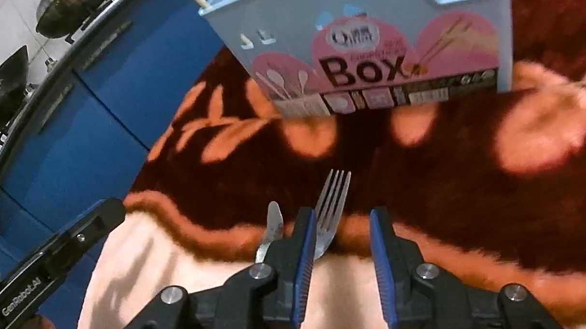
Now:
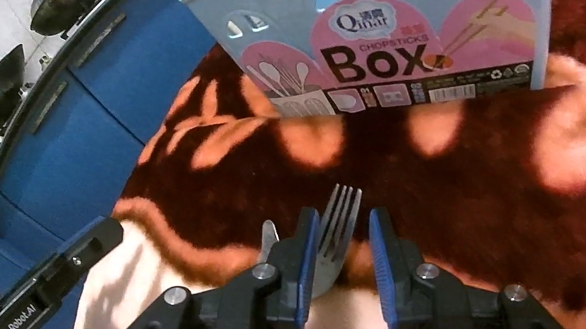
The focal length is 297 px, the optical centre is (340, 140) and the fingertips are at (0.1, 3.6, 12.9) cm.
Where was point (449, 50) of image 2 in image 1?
[424, 60]
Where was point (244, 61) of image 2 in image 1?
[253, 68]
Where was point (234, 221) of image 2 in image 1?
[243, 205]
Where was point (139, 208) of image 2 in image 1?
[150, 199]
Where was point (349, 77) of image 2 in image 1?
[342, 83]
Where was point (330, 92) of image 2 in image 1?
[326, 95]
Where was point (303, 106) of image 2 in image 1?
[303, 108]
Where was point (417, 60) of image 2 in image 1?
[398, 68]
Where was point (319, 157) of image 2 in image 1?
[316, 150]
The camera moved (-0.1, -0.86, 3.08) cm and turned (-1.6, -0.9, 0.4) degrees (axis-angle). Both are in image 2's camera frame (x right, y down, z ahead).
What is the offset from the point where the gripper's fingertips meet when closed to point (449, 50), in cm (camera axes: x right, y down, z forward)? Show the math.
Match in image 1: (424, 60)
Lens distortion: too large to triangulate
Depth: about 13.0 cm
Right of the camera: about 5.2 cm
Down from the camera: about -4.3 cm
From the fingertips = (right, down, depth) - fingertips = (5.2, -4.3, 13.0) - (0.1, 3.6, 12.9) = (5.1, -7.9, 0.1) cm
Between the fingers? no
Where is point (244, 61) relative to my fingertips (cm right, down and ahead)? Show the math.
Match in image 1: (253, 68)
Lens distortion: small
Corrected for the turn = (253, 68) rotated by (1.6, 0.9, -0.4) degrees = (257, 60)
Parallax in x = 257 - 244 = 13 px
Pixels from centre = 257 - 340 = -83 px
Depth = (focal length * move right - pixels from centre * move ahead) / parallax = (297 * (-0.1) - (-83) * 3.08) / 13 = (-29.7 - (-255.64)) / 13 = 225.94 / 13 = 17.4 cm
Right of the camera: about -6.0 cm
Down from the camera: about -5.0 cm
From the fingertips = (right, down, depth) - fingertips = (-6.0, -5.0, 17.4) - (0.1, 3.6, 12.9) = (-6.1, -8.6, 4.5) cm
Between the fingers? no
